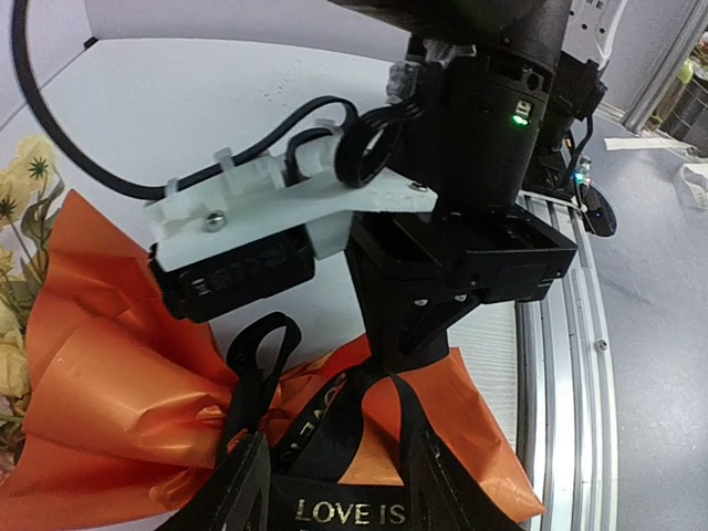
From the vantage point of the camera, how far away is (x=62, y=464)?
0.16m

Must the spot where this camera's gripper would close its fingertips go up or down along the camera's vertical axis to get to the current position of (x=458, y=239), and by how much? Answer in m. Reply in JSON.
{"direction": "up", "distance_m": 0.058}

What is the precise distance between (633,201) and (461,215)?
462mm

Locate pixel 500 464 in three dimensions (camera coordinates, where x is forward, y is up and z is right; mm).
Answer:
(169, -110, 84)

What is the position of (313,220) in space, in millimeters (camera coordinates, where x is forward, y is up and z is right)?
(117, 12, -10)

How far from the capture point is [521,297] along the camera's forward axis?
12.5cm

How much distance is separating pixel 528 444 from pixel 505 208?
0.21m

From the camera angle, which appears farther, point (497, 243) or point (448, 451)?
point (497, 243)

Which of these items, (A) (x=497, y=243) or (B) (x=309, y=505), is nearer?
(A) (x=497, y=243)

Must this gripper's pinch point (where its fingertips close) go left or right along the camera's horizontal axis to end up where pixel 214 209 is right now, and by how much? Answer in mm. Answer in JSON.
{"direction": "left", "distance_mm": 39}

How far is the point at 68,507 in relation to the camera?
14.0 centimetres

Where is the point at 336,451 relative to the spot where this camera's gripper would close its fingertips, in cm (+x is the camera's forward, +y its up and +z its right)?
(6.5, -3.7, -0.4)

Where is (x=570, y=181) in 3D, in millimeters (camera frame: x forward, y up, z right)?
(392, 93, 272)

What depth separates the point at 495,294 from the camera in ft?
0.38

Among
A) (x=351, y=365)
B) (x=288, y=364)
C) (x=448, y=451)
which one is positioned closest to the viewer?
(x=448, y=451)

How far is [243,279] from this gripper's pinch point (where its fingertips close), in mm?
60

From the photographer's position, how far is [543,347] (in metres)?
0.28

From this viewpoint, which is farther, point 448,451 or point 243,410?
point 243,410

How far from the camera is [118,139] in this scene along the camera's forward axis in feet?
1.25

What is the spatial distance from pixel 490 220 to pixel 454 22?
0.07 metres

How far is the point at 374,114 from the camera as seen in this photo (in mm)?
102

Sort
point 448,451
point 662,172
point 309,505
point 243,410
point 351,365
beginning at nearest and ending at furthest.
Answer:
point 448,451 < point 309,505 < point 243,410 < point 351,365 < point 662,172

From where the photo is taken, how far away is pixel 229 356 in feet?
0.81

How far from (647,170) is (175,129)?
2.285ft

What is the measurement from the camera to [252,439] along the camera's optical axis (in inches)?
3.39

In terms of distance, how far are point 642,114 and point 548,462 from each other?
2.075 ft

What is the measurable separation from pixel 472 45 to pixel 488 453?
0.19 meters
